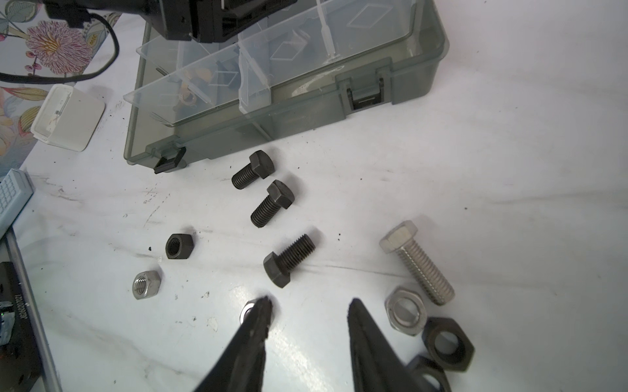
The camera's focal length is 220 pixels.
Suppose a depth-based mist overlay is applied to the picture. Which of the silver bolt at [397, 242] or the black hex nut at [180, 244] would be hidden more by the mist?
the black hex nut

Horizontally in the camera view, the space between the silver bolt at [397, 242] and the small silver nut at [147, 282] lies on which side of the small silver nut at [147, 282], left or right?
right

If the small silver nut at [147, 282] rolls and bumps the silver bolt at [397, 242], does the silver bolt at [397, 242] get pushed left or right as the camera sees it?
right

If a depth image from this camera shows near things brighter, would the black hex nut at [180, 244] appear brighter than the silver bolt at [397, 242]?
no

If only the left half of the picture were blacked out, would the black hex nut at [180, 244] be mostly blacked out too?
yes

